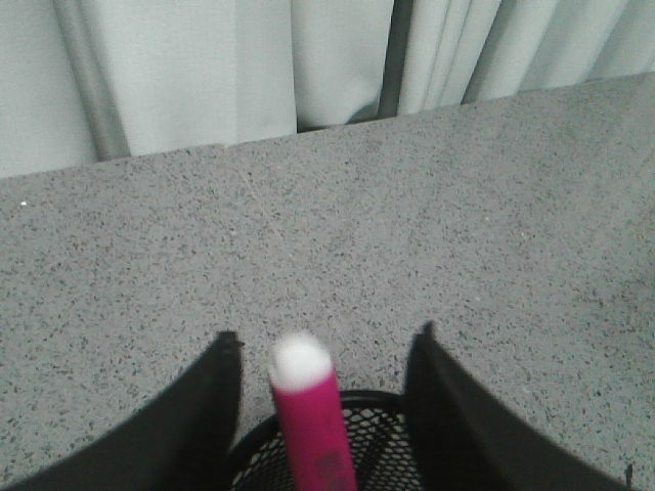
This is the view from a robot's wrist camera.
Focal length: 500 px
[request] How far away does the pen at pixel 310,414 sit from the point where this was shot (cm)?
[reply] Its depth is about 11.3 cm.
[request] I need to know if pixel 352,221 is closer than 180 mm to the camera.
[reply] no
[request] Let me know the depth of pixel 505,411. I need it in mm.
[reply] 82 mm or so.
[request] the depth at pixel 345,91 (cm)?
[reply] Its depth is about 44.0 cm.
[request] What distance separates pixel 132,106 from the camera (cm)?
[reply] Estimated at 32.3 cm.
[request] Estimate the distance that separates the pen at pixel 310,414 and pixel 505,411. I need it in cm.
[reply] approx 4.7 cm
